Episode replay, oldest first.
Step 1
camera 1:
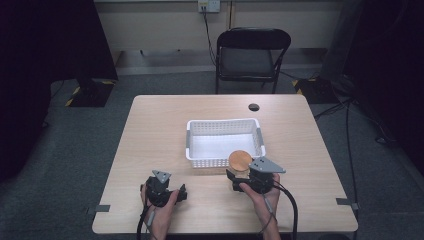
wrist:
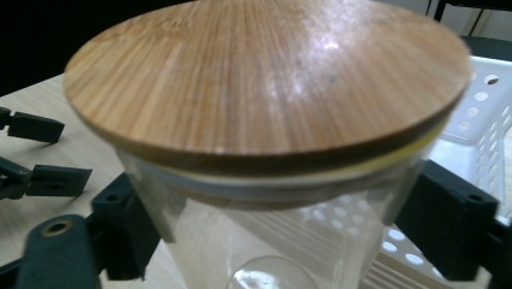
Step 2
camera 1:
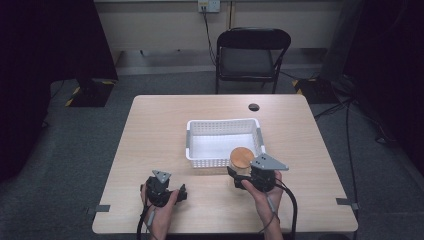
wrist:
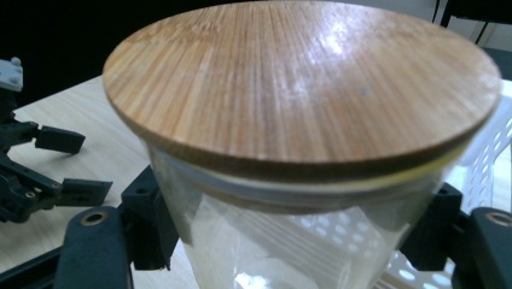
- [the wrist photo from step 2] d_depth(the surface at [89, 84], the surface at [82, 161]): 0.141 m
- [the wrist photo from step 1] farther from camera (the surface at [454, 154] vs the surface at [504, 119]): The surface at [454, 154]
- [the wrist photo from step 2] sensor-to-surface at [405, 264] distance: 0.161 m
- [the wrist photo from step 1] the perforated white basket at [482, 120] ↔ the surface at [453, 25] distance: 1.329 m
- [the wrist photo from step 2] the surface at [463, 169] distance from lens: 0.247 m
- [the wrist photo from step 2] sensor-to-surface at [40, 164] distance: 0.287 m
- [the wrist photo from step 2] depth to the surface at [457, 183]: 0.236 m
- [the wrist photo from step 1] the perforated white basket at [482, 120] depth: 0.226 m
